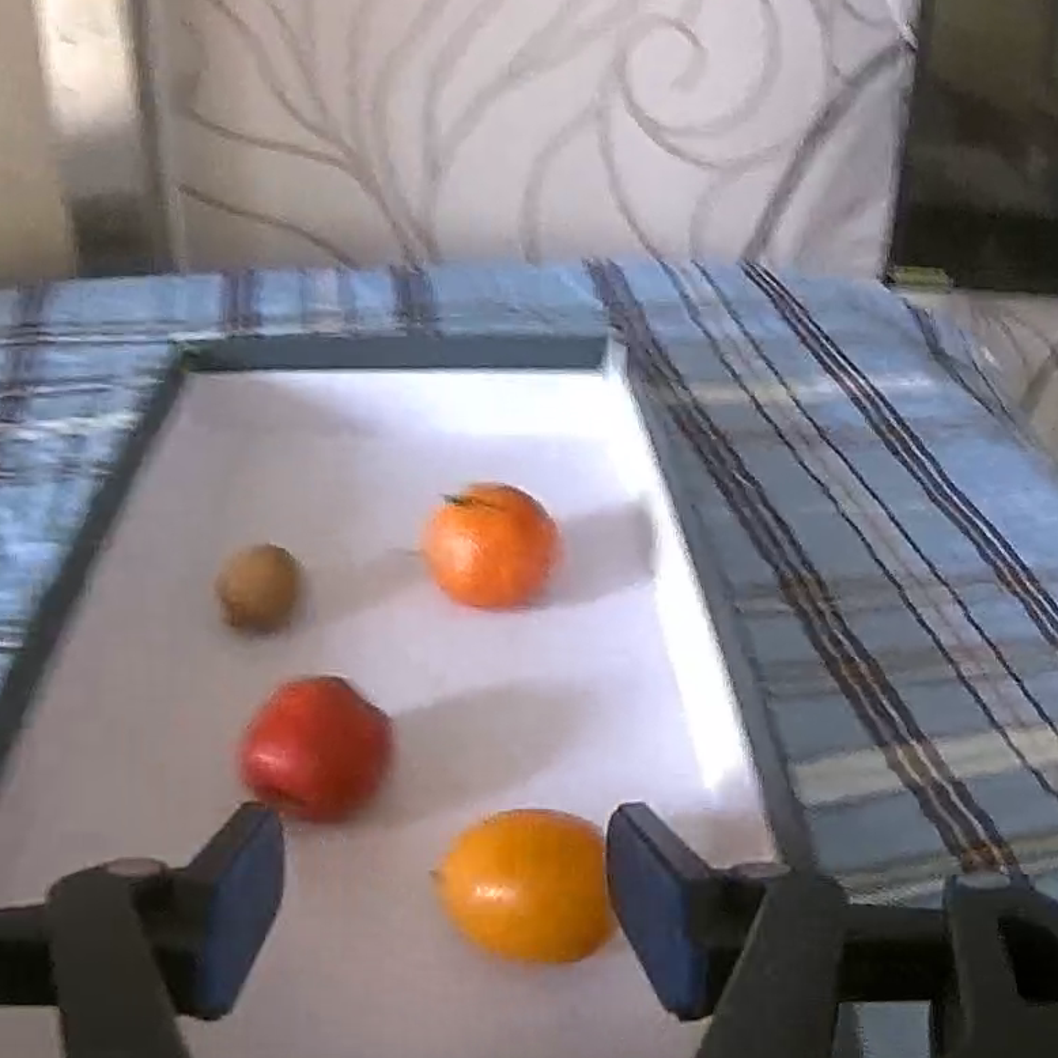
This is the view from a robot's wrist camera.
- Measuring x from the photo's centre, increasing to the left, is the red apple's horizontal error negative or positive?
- Positive.
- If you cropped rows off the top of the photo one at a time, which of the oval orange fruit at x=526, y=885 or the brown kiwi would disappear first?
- The brown kiwi.
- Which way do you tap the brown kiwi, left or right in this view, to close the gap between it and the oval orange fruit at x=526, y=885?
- Right.
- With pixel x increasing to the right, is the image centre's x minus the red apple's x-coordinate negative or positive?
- Positive.
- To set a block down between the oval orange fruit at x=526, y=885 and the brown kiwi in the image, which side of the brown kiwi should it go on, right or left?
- Right.
